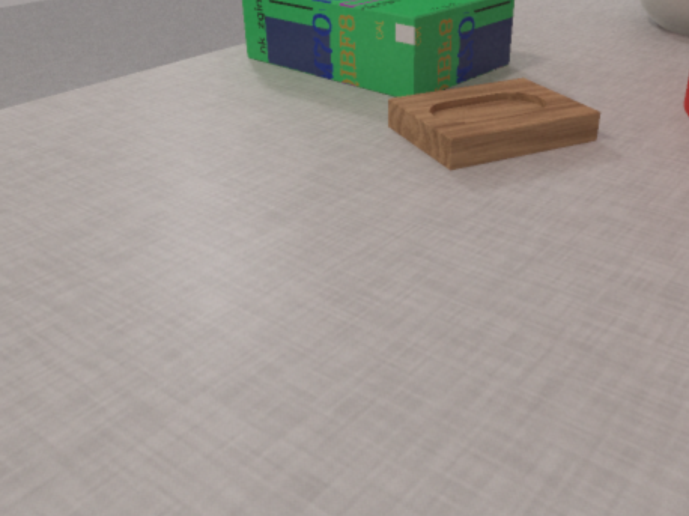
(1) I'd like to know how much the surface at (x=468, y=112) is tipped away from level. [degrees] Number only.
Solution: 2
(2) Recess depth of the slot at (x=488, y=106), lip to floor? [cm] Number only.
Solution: 0.3
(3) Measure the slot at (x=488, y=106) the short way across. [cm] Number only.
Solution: 2.6
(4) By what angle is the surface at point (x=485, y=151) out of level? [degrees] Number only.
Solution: 90
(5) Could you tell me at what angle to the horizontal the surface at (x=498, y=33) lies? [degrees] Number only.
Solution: 90
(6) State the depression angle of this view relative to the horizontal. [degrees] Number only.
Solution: 30
